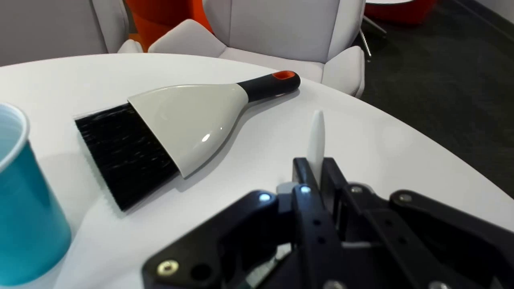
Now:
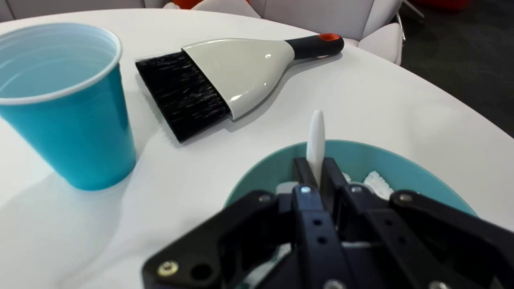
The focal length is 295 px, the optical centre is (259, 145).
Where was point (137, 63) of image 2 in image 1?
[77, 121]
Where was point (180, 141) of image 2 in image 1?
[122, 210]
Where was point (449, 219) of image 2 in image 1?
on the gripper
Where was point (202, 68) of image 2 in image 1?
[148, 121]
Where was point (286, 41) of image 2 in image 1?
[239, 84]
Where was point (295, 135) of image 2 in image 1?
[252, 187]
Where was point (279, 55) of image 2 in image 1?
[231, 100]
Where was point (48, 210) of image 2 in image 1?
out of view
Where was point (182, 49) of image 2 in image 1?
[128, 101]
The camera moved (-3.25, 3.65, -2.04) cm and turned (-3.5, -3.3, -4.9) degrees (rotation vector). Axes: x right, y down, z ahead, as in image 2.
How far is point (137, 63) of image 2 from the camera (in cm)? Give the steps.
Same point in image 1: (77, 121)
Lens distortion: small
Without the rotation = (77, 121) rotated by (3.5, 3.3, 4.9) degrees = (102, 89)
Parallax in x = 102 - 137 = -35 px
Pixels from centre = 102 - 259 = -157 px
Depth = (focal length × move right - pixels from centre × move ahead) / parallax = (295 × (-3.25) - (-157) × (-2.04)) / (-35) = (-958.75 - 320.28) / (-35) = -1279.03 / (-35) = 36.5 cm
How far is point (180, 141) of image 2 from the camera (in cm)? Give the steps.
Same point in image 1: (122, 210)
Lens distortion: small
Without the rotation = (122, 210) rotated by (3.5, 3.3, 4.9) degrees = (139, 179)
Parallax in x = 139 - 180 = -41 px
Pixels from centre = 139 - 259 = -120 px
Depth = (focal length × move right - pixels from centre × move ahead) / parallax = (295 × (-3.25) - (-120) × (-2.04)) / (-41) = (-958.75 - 244.8) / (-41) = -1203.55 / (-41) = 29.4 cm
